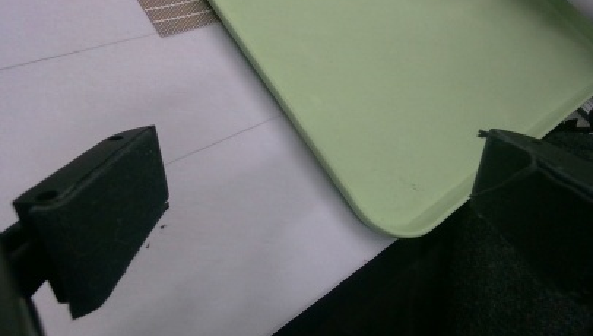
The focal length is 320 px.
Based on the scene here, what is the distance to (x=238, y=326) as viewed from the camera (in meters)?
0.15

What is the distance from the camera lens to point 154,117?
188mm

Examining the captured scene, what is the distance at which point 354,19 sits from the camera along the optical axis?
0.876ft

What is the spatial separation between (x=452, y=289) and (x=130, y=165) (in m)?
0.24

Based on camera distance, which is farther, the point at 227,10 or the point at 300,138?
the point at 227,10

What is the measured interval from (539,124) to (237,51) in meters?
0.26

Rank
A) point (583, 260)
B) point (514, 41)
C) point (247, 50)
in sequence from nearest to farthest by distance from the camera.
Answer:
1. point (583, 260)
2. point (247, 50)
3. point (514, 41)

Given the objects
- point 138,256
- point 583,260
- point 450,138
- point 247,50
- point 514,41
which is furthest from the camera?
point 514,41

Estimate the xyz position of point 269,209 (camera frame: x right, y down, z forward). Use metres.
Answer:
(-0.015, 0.024, 0.182)

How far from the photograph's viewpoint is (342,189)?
0.629 ft

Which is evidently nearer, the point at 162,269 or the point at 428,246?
the point at 162,269

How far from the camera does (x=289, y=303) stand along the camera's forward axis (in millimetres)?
164

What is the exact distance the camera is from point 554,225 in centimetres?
6.3

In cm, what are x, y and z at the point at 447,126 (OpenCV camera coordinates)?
(11.6, -3.2, 24.3)

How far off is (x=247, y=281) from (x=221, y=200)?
0.05 metres

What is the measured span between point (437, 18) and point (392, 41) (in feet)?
0.23

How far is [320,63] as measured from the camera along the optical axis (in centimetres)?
23.7

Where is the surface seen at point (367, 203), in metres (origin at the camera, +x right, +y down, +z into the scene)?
(0.044, 0.022, 0.197)

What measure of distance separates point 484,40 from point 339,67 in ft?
0.55

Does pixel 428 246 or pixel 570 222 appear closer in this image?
pixel 570 222

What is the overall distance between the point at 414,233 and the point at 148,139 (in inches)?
6.21

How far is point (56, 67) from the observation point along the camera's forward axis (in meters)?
0.18

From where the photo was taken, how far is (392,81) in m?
0.25
